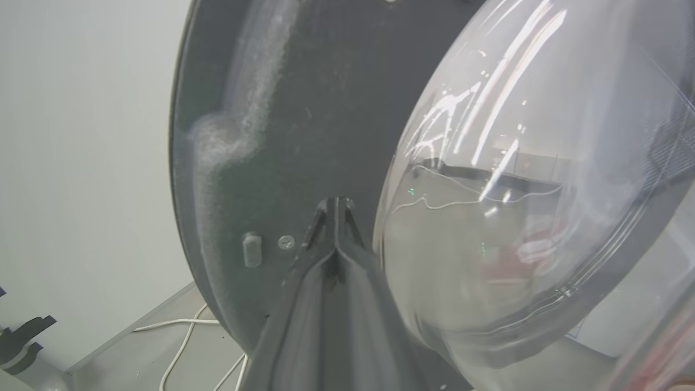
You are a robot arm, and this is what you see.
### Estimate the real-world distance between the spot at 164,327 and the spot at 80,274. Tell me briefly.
I'd say 0.25 m.

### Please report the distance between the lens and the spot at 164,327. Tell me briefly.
Roughly 0.71 m from the viewpoint.

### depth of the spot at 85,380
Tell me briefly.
Its depth is about 0.60 m.

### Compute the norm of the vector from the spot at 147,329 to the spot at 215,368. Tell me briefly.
roughly 0.25 m

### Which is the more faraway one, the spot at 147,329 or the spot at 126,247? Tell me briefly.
The spot at 147,329 sits farther back.

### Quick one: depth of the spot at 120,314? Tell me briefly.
The depth is 0.63 m.

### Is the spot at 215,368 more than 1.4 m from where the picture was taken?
No.

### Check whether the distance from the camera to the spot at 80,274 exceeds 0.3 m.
Yes.

